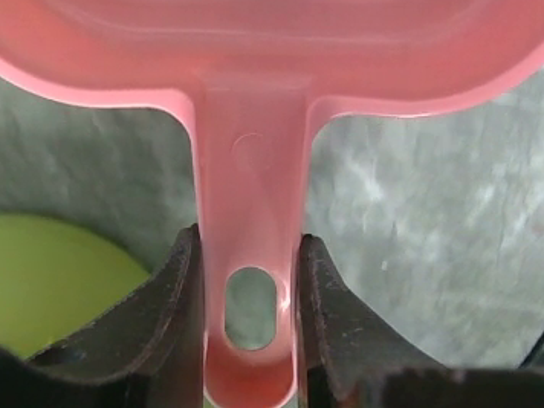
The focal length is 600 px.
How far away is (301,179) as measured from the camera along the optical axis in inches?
5.25

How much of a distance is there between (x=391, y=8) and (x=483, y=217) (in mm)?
103

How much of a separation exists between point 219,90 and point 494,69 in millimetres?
58

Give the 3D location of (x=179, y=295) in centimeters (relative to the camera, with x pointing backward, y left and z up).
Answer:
(-10.2, 1.6, -1.5)

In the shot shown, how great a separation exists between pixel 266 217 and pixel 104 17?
6.3 centimetres

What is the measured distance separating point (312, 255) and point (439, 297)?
0.144 meters

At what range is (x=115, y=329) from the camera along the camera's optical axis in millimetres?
88

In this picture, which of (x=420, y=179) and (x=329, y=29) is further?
(x=420, y=179)

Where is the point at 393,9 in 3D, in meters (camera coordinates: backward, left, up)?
(-0.146, -0.030, 0.048)

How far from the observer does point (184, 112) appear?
0.417 ft

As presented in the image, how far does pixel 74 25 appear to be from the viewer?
14.2 cm

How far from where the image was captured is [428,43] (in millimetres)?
142

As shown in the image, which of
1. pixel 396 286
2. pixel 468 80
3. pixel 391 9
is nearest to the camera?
pixel 468 80

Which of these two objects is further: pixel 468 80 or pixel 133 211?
pixel 133 211

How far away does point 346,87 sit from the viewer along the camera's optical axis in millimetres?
128

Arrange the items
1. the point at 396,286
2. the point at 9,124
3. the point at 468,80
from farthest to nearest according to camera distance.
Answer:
the point at 396,286, the point at 9,124, the point at 468,80

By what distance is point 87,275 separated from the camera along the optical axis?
203mm

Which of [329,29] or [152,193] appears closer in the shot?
[329,29]

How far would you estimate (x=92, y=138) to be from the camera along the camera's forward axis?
0.201m

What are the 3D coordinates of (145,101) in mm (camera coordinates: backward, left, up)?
(-127, 27, 22)

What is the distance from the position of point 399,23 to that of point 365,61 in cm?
1.6

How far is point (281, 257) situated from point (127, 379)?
0.256 ft

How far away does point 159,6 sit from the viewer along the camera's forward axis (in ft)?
0.479
